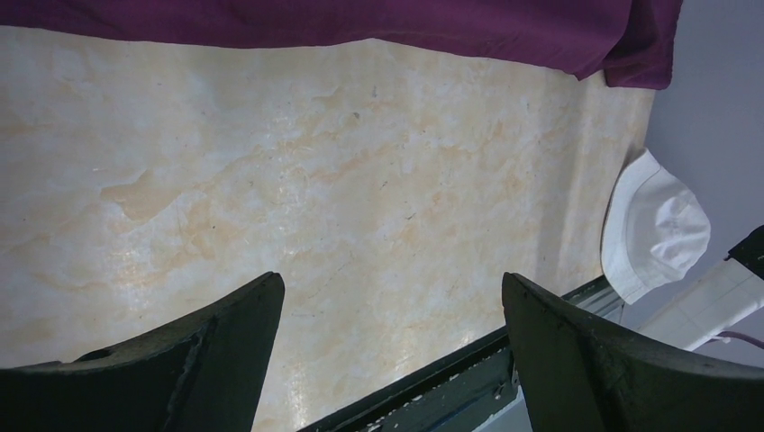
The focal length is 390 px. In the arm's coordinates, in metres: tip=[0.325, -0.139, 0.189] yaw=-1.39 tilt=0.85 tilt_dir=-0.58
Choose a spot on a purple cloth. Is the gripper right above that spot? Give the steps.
Purple cloth: at (582, 36)
Spot straight below the gripper: (240, 188)
Offset right in the image ≈ 0.306 m
Offset up in the image ≈ 0.119 m
Image right, in the arm's axes = (cos(yaw), sin(yaw)) = (cos(-1.39), sin(-1.39)) = (0.180, -0.984)
Image up, in the arm's axes = (-sin(yaw), cos(yaw)) = (0.984, 0.180)
Move = offset right × image right + offset up × image up = 0.306 × (0.180, -0.984) + 0.119 × (0.984, 0.180) = (0.172, -0.280) m
Target = tip + move = (0.325, -0.139) + (0.172, -0.280) = (0.497, -0.419) m
Length of the move = √(0.172² + (-0.280)²) = 0.329 m
Lined up (within 0.02 m)? 0.329 ≥ 0.02, so no
